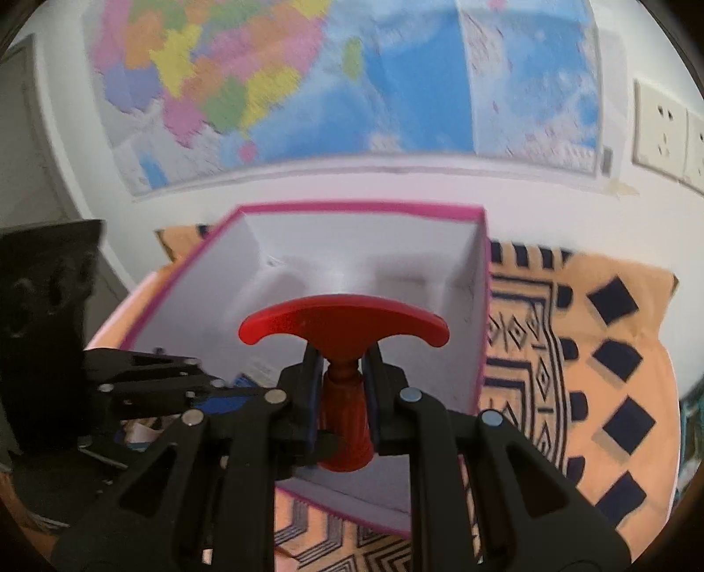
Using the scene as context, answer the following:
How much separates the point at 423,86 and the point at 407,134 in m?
0.05

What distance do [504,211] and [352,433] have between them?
0.25 m

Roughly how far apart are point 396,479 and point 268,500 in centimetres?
17.2

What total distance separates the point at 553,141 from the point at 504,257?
129mm

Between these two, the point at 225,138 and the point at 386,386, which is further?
the point at 225,138

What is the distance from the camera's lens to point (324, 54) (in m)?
0.20

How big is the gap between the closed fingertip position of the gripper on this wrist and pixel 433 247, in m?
0.17

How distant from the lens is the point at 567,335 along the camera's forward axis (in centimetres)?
21.1

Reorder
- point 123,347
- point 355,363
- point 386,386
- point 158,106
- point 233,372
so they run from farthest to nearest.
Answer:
point 158,106 > point 233,372 > point 123,347 > point 355,363 > point 386,386

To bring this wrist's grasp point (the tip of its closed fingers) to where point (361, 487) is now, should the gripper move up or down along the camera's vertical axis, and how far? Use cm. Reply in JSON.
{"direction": "down", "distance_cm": 12.9}

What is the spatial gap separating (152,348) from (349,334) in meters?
0.25

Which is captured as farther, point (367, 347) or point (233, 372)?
point (233, 372)

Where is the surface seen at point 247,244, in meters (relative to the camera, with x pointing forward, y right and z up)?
(0.353, -0.128, 0.043)

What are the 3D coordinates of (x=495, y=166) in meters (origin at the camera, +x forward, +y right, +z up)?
(0.211, 0.145, 0.103)

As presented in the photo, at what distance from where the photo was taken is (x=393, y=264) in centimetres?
29.6

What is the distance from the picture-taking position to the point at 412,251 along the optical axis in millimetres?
272

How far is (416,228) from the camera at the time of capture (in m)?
0.25

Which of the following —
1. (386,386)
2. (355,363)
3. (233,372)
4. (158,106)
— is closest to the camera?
(386,386)

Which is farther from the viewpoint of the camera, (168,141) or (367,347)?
(168,141)

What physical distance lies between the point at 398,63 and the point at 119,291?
1.58 metres

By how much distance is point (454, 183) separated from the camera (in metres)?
0.24

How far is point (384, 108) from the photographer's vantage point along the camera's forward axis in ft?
0.72

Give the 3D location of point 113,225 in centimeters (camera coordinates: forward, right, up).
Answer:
(78.6, -91.2, 20.3)

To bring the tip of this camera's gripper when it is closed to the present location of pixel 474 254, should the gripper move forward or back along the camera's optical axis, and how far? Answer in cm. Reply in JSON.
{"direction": "forward", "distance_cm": 11.2}

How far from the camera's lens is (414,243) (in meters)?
0.26

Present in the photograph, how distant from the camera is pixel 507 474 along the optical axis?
42 millimetres

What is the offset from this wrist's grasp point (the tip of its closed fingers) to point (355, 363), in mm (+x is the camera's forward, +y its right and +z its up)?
(-23, 5, 1)
